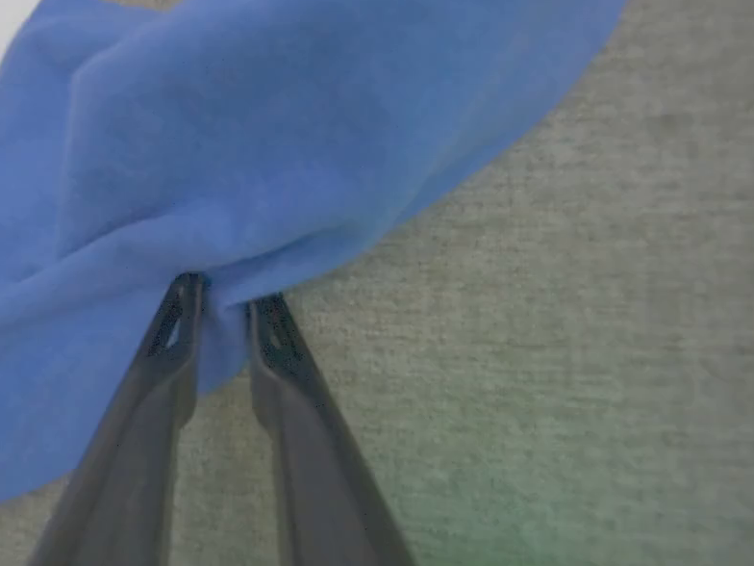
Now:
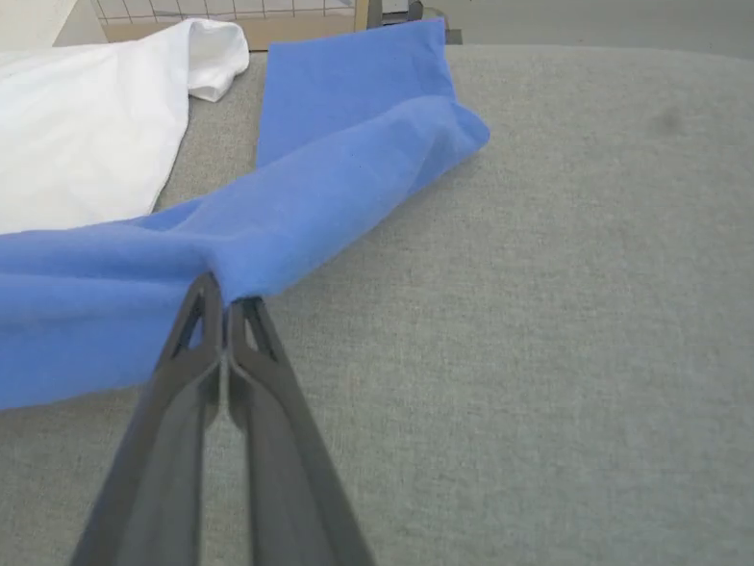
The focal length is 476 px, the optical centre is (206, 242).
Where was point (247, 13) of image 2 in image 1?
out of view
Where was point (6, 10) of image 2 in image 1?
out of view
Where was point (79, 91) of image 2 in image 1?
out of view
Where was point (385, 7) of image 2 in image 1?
out of view
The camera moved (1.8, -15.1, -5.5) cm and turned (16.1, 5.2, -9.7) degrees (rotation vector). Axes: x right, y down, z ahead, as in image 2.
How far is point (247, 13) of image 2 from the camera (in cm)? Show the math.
Same point in image 1: out of view, so can't triangulate
Depth by eye ≈ 79.5 cm
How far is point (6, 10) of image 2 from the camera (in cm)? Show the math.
Same point in image 1: out of view, so can't triangulate
Depth by eye ≈ 84.9 cm
